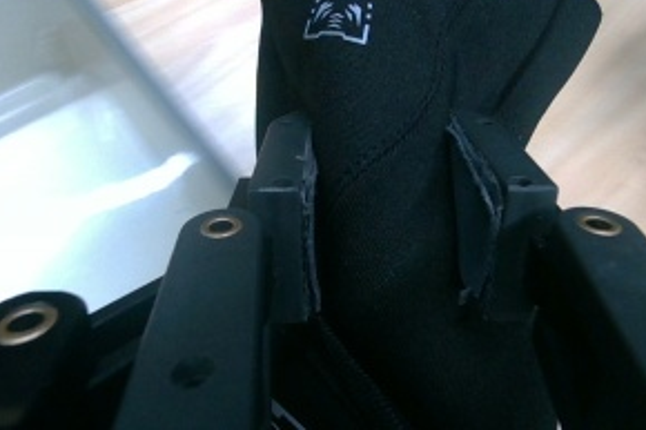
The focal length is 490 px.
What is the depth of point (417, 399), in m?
0.09
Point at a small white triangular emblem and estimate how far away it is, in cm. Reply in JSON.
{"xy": [341, 10], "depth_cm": 9.2}
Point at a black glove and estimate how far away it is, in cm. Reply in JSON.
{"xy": [410, 63], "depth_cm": 9.2}
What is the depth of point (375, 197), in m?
0.09
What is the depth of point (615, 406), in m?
0.05
